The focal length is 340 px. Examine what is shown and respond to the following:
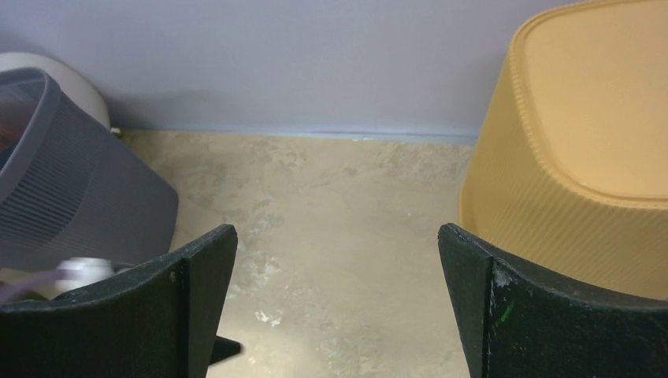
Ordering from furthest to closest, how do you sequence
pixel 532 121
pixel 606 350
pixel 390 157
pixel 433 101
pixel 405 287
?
pixel 390 157 → pixel 433 101 → pixel 405 287 → pixel 532 121 → pixel 606 350

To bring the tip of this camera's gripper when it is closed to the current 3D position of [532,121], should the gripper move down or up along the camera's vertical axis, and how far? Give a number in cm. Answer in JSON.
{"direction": "up", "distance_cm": 7.1}

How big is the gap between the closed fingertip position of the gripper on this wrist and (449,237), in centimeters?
4.7

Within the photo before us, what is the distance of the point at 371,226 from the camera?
0.565m

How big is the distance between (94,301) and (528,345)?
0.313 ft

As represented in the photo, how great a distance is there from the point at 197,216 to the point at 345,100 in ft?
1.171

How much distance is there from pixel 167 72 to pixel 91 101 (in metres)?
0.198

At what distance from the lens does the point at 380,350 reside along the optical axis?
47.5cm

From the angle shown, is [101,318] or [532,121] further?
[532,121]

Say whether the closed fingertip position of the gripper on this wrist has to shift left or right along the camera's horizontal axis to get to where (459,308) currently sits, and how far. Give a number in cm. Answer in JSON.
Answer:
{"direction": "right", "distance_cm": 4.5}

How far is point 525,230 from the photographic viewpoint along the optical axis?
12.30 inches

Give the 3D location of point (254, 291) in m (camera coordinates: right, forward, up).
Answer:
(-0.142, 0.558, -0.161)

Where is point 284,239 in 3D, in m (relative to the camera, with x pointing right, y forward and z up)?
(-0.096, 0.590, -0.078)

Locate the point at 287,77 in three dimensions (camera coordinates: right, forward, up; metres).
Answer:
(-0.090, 0.582, 0.199)

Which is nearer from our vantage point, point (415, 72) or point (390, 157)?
point (415, 72)

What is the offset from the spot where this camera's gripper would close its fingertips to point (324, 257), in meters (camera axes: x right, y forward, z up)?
(-0.024, 0.407, -0.089)

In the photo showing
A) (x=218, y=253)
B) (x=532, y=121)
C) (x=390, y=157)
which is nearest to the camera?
(x=218, y=253)

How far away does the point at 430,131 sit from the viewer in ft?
2.022

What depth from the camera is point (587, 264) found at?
298 mm

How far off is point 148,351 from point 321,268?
477 mm

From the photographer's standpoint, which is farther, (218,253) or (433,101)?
(433,101)

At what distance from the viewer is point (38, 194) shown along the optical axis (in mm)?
410

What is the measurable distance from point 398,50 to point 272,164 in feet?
1.053

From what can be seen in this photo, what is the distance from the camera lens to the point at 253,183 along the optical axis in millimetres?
660

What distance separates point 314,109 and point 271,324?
382 millimetres

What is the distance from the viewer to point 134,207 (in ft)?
1.831

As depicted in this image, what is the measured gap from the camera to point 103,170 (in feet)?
1.644
